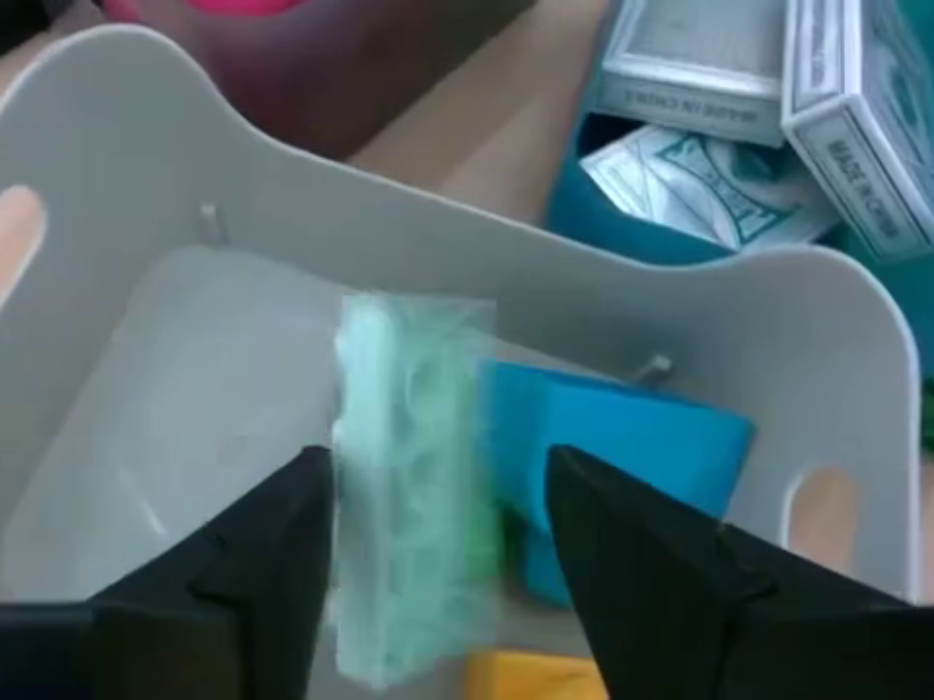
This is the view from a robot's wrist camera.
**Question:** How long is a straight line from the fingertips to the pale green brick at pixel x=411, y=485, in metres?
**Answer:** 0.005 metres

